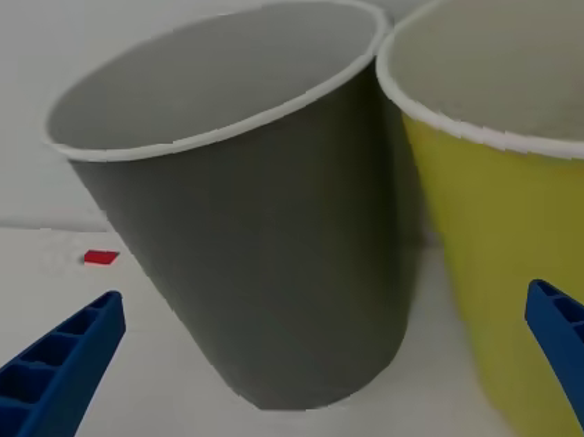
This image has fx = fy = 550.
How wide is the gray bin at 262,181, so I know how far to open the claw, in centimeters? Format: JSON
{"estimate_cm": 16.3}
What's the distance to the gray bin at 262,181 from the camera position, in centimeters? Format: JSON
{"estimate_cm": 25.4}
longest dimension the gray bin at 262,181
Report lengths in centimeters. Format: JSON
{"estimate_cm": 26.8}
